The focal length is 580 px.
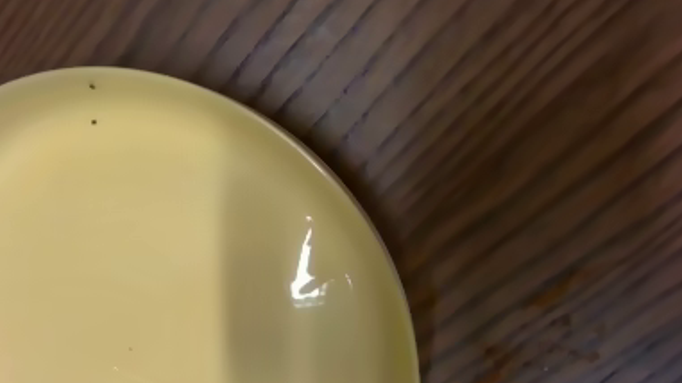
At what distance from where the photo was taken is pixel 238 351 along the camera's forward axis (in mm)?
194

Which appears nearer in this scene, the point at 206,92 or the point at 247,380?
the point at 206,92

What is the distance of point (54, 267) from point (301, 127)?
97mm

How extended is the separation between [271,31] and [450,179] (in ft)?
0.235

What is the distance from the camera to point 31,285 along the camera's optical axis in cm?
19.0

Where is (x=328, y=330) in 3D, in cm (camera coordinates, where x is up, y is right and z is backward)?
(-4.5, -0.4, -18.8)

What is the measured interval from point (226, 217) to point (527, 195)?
92 millimetres

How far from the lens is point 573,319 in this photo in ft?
0.601

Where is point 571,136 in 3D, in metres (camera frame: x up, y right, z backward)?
(0.015, 0.066, -0.177)

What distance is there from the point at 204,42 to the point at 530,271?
12.4 cm

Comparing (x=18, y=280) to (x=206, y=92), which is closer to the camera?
(x=206, y=92)

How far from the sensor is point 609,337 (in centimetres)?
18.3

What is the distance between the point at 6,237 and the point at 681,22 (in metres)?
0.214

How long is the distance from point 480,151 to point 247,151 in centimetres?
6.9

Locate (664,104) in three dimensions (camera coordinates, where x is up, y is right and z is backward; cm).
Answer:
(2.4, 8.9, -17.4)

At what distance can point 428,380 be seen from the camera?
190 millimetres

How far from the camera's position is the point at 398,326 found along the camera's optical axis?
0.169m

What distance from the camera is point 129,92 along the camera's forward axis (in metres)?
0.166

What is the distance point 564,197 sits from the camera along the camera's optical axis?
0.588 feet

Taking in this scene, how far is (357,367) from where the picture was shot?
0.603 feet
